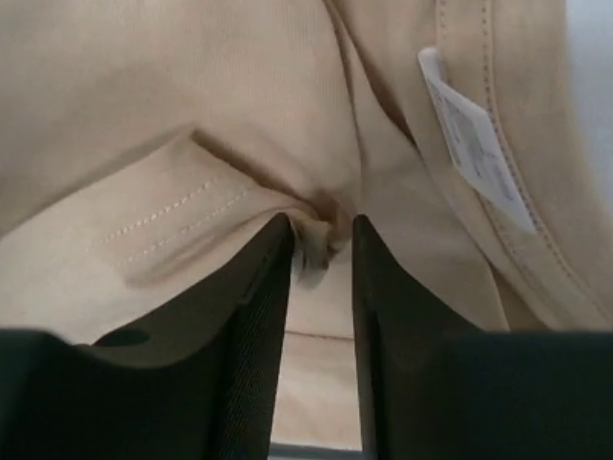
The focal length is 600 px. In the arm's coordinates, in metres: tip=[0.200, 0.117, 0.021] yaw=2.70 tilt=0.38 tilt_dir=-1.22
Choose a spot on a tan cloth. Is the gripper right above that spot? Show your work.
Tan cloth: at (116, 60)
Going straight down, the gripper lands at: (331, 205)
Offset right in the image ≈ -0.052 m
Offset up in the image ≈ 0.036 m
Image right, in the arm's axes = (cos(yaw), sin(yaw)) = (cos(2.70), sin(2.70)) = (-0.904, 0.427)
Image up, in the arm's axes = (-sin(yaw), cos(yaw)) = (-0.427, -0.904)
Move = offset right * image right + offset up * image up = -0.052 * (-0.904, 0.427) + 0.036 * (-0.427, -0.904) = (0.032, -0.055) m
Goal = tip + move = (0.200, 0.117) + (0.032, -0.055) = (0.232, 0.062) m
Length of the move = sqrt(0.032^2 + (-0.055)^2) = 0.064 m
Lined up (within 0.02 m)? 0.064 >= 0.02, so no
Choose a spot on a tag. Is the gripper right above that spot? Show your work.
Tag: at (473, 144)
Going straight down, the gripper lands at: (331, 205)
Offset right in the image ≈ 0.033 m
Offset up in the image ≈ 0.026 m
Image right, in the arm's axes = (cos(yaw), sin(yaw)) = (cos(2.70), sin(2.70)) = (-0.904, 0.427)
Image up, in the arm's axes = (-sin(yaw), cos(yaw)) = (-0.427, -0.904)
Move = offset right * image right + offset up * image up = 0.033 * (-0.904, 0.427) + 0.026 * (-0.427, -0.904) = (-0.041, -0.009) m
Goal = tip + move = (0.200, 0.117) + (-0.041, -0.009) = (0.159, 0.108) m
Length of the move = sqrt((-0.041)^2 + (-0.009)^2) = 0.042 m
Lined up (within 0.02 m)? 0.042 >= 0.02, so no
